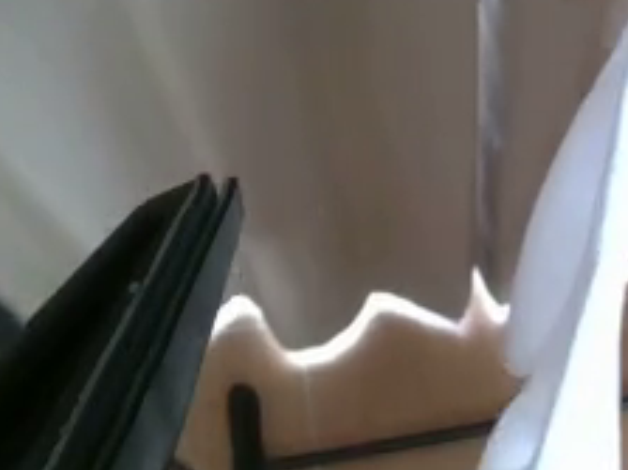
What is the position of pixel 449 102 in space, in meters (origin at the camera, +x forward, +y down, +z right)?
(0.819, -0.118, 0.122)

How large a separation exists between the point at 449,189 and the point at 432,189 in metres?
0.02

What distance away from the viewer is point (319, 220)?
1.03 m

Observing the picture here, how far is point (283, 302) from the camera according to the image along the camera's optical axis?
118.2 cm

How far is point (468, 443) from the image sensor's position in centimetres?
125.3

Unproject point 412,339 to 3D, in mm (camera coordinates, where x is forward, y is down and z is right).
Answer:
(1336, 150, 146)

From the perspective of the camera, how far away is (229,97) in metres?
0.78

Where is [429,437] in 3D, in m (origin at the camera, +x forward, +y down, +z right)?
(1.256, 0.276, 0.160)

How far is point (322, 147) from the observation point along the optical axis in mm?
901

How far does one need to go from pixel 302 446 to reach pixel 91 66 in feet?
2.30

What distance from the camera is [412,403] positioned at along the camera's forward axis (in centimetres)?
129.1

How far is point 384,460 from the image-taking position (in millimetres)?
1267

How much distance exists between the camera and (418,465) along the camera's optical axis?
4.102 ft

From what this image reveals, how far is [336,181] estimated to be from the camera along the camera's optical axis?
0.97m

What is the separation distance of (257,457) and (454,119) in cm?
63.0

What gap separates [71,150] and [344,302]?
19.63 inches
